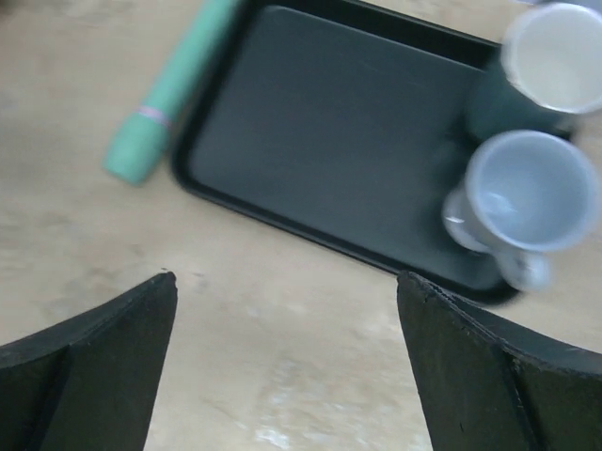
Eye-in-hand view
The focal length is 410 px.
Measured from the camera, the dark teal cup located at 495,107 is 0.321 metres away.
Measured from the camera, the pale blue-grey mug located at 526,193 is 0.338 metres away.
Measured from the camera, the spot at 548,245 is 0.278 metres away.
Measured from the camera, the black tray located at 324,141 is 0.401 metres away.
Measured from the camera, the spot at 293,382 is 0.359 metres away.
Measured from the camera, the spot at 84,244 is 0.392 metres away.
From the lens, the spot at 101,46 is about 0.435 metres away.
